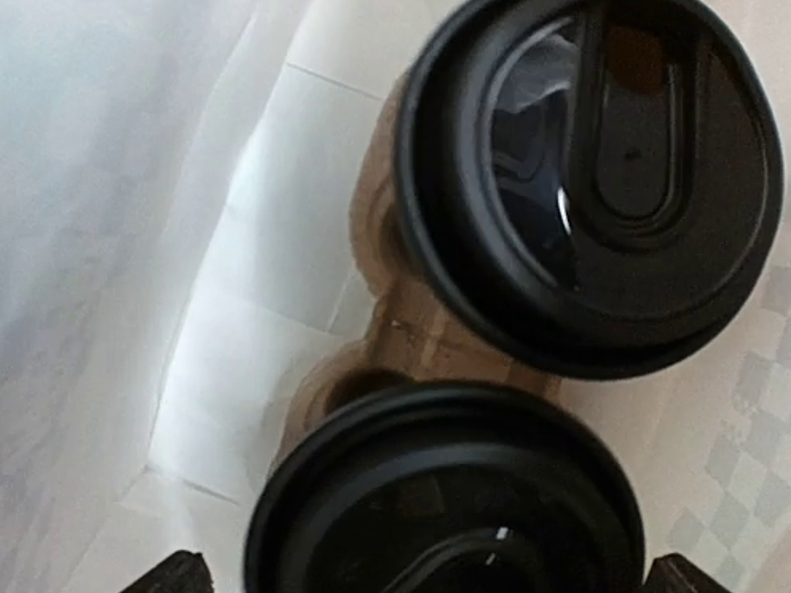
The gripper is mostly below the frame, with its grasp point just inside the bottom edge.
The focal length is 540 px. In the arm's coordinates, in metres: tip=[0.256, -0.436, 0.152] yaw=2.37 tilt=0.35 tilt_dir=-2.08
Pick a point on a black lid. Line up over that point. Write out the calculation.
Black lid: pixel (590, 177)
Going straight down, the gripper lands at: (429, 581)
Error right in the image ≈ 0.029 m
Error up in the image ≈ 0.079 m
Image right, in the arm's axes = (cos(yaw), sin(yaw)) = (cos(2.37), sin(2.37)) = (-0.717, 0.697)
Image up, in the arm's axes = (-sin(yaw), cos(yaw)) = (-0.697, -0.717)
Move = error right × image right + error up × image up = 0.029 × (-0.717, 0.697) + 0.079 × (-0.697, -0.717) = (-0.076, -0.036) m
Target = tip + move = (0.256, -0.436) + (-0.076, -0.036) = (0.180, -0.472) m
Length of the move = √((-0.076)² + (-0.036)²) = 0.084 m
Already lined up (within 0.02 m)? 0.084 ≥ 0.02, so no
